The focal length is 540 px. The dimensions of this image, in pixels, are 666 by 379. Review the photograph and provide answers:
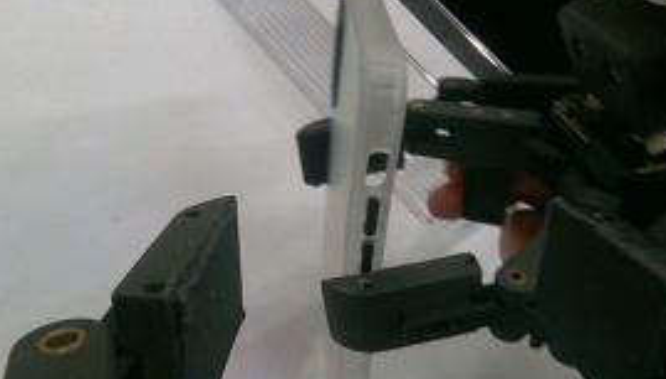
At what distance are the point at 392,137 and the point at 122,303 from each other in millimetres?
82

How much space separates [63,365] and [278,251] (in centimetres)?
21.0

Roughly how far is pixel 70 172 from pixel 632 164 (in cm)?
22.4

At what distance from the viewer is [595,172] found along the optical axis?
166mm

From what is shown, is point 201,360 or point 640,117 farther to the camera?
point 640,117

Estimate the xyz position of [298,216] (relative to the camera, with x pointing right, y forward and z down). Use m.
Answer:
(-0.019, 0.295, 0.015)

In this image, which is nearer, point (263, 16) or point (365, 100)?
point (365, 100)

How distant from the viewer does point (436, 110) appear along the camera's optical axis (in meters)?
0.202

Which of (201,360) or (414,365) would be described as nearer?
(201,360)

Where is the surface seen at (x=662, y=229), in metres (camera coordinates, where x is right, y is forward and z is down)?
(0.092, 0.148, 0.011)

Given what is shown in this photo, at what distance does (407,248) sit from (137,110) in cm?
17.1

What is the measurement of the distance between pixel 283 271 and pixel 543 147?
0.137 metres

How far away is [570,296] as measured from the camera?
9.2cm

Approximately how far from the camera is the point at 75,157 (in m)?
0.250

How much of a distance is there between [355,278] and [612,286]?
0.067 meters

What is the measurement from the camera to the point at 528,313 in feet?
0.447

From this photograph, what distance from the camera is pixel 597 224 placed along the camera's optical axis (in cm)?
8.8

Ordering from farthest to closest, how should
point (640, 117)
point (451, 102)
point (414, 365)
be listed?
point (414, 365) → point (451, 102) → point (640, 117)

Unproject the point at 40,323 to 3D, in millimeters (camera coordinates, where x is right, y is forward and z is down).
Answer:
(-107, 194, 49)

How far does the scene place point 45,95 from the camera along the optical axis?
0.266m

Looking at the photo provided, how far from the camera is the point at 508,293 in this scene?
13.5 cm

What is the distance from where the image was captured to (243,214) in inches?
10.90

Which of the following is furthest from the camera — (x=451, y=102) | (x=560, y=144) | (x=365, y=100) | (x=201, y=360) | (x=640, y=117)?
(x=451, y=102)
